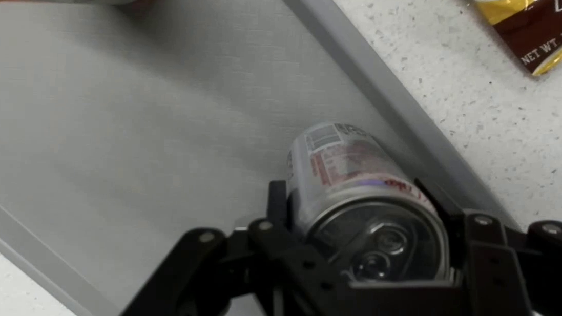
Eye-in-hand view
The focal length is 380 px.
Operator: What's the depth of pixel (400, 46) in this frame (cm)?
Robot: 20.2 centimeters.
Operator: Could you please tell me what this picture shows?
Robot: A black gripper is positioned around a drink can that lies in a grey tray on a speckled white surface.
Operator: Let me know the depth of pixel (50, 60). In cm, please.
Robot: 23.3 centimeters.
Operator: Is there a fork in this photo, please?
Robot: No, there is no fork in view.
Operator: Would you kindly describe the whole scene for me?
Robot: The view looks down on a grey tray resting on a white surface with dark speckles. Black gripper fingers reach in from the bottom edge around a pale can with a metal top. A brown and yellow package is partly visible in the upper right corner, and part of another object shows at the top left.
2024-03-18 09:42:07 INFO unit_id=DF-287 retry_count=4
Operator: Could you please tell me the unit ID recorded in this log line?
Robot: The unit ID is DF-287.
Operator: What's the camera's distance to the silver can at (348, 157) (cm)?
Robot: 14.5 centimeters.
